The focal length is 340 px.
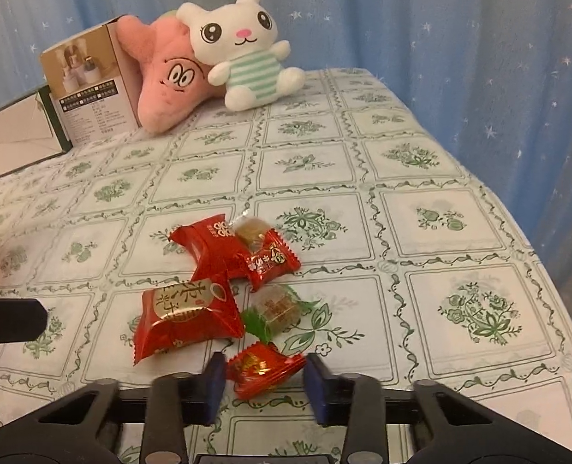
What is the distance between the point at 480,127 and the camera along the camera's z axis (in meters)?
0.635

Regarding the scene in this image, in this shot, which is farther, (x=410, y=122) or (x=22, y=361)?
(x=410, y=122)

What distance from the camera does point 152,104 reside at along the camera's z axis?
1.382 ft

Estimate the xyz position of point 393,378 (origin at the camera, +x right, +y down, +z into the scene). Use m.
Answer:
(0.056, 0.073, 0.159)

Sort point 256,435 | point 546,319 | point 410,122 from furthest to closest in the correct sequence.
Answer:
point 410,122 > point 546,319 > point 256,435

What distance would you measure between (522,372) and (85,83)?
2.001 feet

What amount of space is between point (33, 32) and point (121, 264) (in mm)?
908

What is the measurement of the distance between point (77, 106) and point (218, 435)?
21.01 inches

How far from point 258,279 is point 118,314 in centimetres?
10.2

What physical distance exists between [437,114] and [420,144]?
1.384 feet

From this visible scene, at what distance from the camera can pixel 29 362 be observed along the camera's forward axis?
0.607 ft

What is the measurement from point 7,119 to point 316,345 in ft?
2.025

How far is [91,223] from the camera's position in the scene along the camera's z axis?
0.985 feet

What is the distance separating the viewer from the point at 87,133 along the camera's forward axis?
493 millimetres

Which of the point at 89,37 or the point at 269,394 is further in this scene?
the point at 89,37

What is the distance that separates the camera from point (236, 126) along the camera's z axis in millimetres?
420

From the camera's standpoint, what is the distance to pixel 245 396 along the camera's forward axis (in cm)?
14.2

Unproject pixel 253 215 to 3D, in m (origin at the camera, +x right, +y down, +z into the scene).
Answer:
(-0.026, -0.013, 0.274)

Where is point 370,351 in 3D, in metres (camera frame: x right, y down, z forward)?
(0.046, 0.063, 0.173)

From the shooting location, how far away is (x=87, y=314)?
215mm

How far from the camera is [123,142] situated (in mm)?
454

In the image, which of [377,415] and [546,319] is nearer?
[377,415]

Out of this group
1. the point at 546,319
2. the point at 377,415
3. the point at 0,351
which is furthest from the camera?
the point at 0,351
